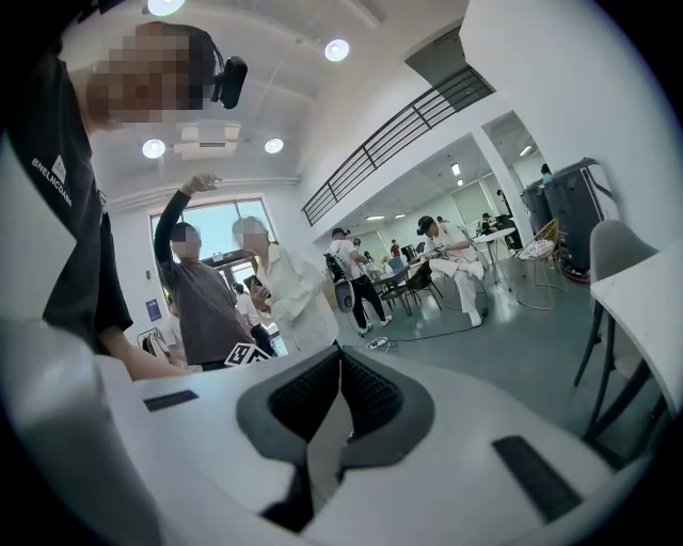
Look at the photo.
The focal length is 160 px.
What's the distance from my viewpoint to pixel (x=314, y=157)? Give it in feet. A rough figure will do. 15 ft.
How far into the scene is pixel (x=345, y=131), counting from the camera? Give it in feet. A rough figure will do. 11 ft.
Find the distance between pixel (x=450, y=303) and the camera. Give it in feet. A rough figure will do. 6 ft.
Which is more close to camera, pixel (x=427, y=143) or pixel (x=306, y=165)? Pixel (x=427, y=143).
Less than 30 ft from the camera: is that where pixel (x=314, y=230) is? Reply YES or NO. YES.
